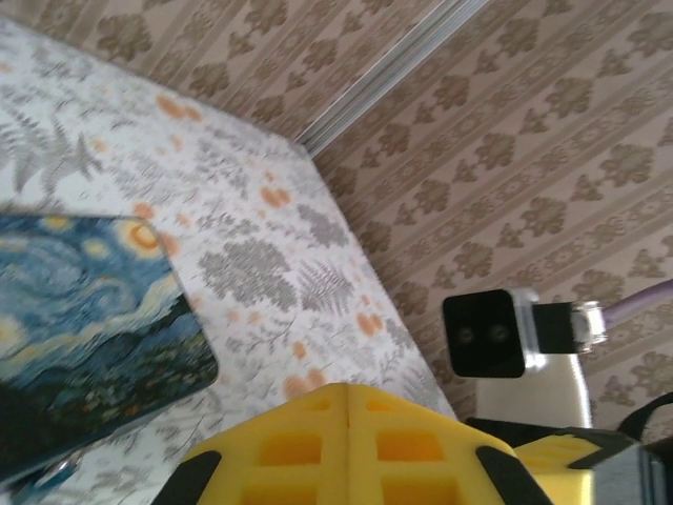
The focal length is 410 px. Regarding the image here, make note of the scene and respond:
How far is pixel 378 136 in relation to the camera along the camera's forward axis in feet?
2.709

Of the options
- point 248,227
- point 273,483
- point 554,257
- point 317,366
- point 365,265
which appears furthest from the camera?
point 365,265

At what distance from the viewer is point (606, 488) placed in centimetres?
10.7

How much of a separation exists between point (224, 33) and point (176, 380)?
1.708ft

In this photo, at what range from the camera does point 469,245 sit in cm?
72.7

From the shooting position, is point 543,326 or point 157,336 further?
point 157,336

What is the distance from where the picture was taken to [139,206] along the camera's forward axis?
402 mm

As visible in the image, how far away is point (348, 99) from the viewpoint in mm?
828

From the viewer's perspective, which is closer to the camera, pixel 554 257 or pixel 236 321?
pixel 236 321

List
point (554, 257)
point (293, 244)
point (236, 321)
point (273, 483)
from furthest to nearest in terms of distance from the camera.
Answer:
point (554, 257)
point (293, 244)
point (236, 321)
point (273, 483)

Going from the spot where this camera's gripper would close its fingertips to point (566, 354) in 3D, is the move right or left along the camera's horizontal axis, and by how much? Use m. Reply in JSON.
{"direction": "right", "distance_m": 0.099}

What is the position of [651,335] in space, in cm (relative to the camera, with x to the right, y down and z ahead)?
(45.5, 12.0, 59.3)

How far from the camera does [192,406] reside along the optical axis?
324 millimetres

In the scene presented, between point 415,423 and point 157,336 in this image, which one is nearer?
point 415,423

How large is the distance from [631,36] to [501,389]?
0.684 m

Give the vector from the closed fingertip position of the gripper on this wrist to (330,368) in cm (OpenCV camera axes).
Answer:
(-1.3, 10.4, 39.8)

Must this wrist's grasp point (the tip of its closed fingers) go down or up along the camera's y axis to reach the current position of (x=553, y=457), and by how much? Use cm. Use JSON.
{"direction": "down", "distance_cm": 2.6}

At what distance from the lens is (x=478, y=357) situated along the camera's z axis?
7.61 inches

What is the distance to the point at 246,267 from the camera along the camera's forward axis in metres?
0.478

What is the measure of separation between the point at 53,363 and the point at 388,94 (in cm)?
76.0

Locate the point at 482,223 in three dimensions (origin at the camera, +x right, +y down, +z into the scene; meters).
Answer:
(0.249, -0.052, 0.718)

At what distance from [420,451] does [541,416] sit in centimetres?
13.8

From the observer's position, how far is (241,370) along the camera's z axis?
0.383m

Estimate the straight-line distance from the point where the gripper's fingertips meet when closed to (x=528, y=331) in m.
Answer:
0.120

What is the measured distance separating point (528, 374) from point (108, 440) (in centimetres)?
25.8

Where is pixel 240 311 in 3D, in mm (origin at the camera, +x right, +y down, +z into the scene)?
(-104, 61, 428)

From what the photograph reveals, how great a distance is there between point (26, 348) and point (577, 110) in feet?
2.458
